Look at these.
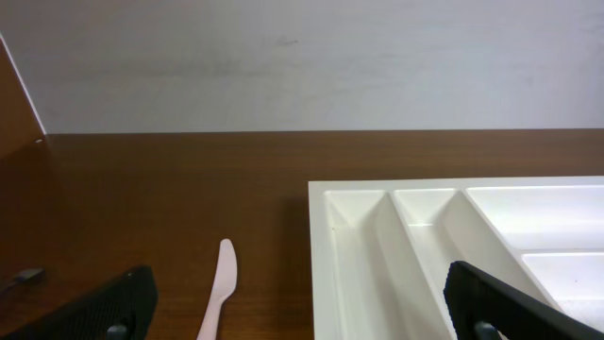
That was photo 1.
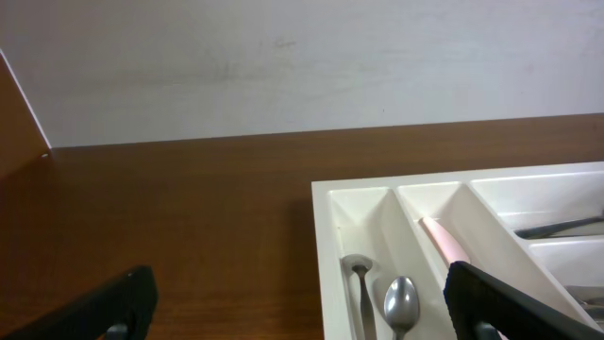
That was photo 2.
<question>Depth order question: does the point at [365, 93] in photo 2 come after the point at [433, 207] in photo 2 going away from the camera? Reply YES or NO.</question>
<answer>YES</answer>
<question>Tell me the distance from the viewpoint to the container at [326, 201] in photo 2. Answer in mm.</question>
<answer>334 millimetres</answer>
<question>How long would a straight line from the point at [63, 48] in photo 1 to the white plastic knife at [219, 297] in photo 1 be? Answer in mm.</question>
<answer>555 millimetres</answer>
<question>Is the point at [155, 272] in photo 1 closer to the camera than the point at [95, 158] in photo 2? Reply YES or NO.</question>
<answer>YES</answer>
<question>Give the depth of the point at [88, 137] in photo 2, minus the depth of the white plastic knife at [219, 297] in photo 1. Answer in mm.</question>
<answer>337 millimetres</answer>
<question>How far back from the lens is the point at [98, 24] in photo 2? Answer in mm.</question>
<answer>521 millimetres</answer>
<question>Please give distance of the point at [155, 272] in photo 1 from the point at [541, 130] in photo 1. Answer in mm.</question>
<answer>719 millimetres</answer>
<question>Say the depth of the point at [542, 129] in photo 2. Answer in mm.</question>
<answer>549 millimetres</answer>
